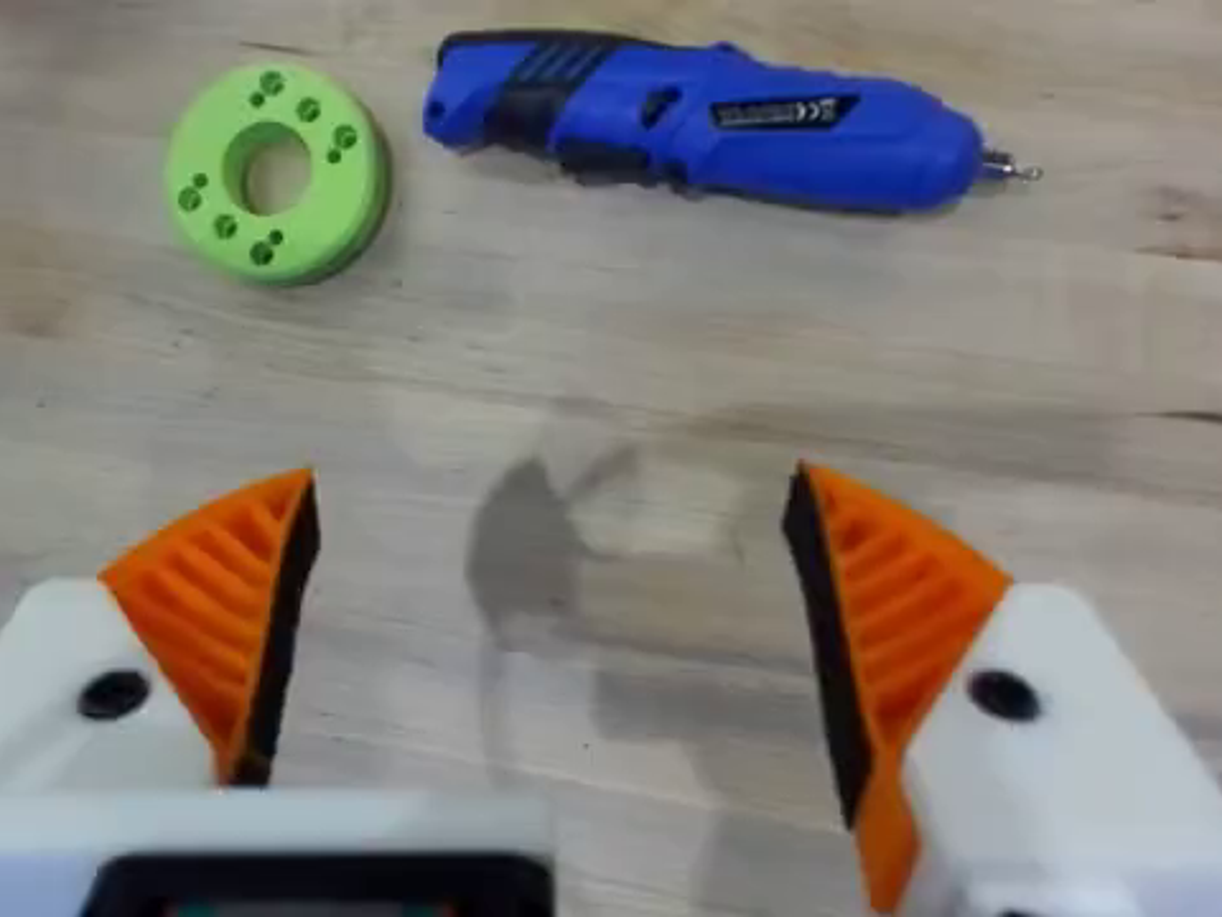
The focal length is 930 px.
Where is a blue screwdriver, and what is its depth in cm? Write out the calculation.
Pixel: (711, 126)
Opposite edges: (430, 85), (1006, 156)
Span in the image = sqrt((1006 - 430)**2 + (156 - 85)**2) = 580 px
Actual span ~ 21.8 cm
Depth = focal length * actual span / span in the image = 930 * 21.8 / 580 = 35.0 cm
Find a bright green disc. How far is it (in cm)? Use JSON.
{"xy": [276, 174], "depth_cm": 39.1}
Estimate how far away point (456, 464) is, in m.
0.38
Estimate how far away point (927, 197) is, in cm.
33.0
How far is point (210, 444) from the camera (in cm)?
39.6
